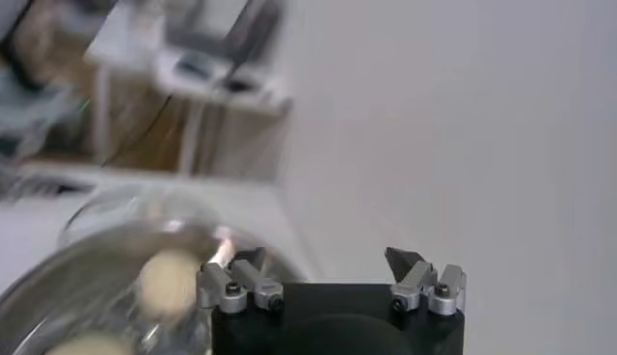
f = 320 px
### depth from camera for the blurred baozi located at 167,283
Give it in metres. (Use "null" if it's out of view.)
Roughly 0.372 m from the viewpoint.

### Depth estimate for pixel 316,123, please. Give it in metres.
Estimated at 0.841 m.

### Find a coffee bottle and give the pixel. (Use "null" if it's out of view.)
null

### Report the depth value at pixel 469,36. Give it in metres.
0.437 m from the camera.

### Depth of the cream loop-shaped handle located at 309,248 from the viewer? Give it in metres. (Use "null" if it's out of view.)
null

